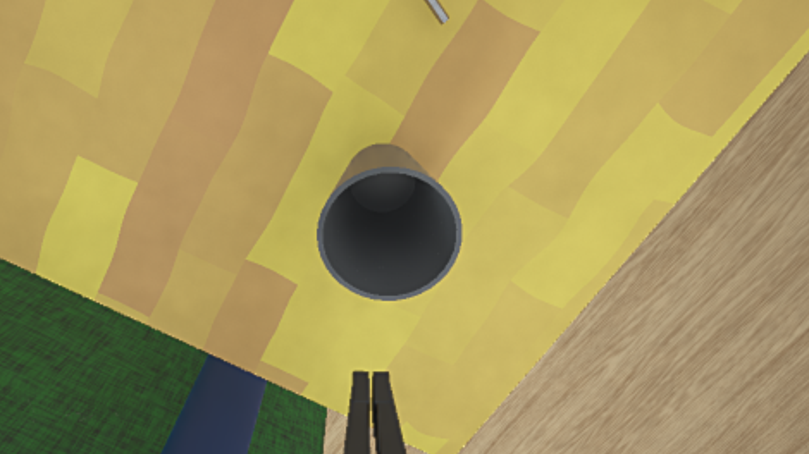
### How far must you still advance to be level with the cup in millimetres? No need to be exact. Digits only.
184

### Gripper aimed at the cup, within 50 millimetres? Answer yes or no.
yes

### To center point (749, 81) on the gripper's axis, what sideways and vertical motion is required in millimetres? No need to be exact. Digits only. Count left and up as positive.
[-252, 83]

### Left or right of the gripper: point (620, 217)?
right

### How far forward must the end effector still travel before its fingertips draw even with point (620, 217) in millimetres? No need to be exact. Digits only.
207

